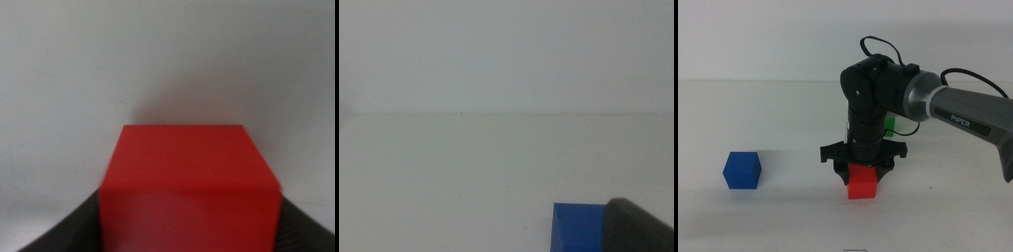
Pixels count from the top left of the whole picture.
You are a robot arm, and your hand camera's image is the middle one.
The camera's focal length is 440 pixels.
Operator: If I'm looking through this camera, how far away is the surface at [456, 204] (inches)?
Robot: 17.8 in
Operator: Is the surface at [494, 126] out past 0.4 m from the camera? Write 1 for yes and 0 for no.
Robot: 1
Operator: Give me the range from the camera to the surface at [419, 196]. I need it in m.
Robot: 0.465 m
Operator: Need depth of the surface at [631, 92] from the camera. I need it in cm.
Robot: 65.6 cm
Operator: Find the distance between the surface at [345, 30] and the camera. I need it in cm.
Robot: 60.2 cm
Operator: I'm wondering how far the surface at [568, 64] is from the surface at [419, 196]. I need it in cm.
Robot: 29.3 cm
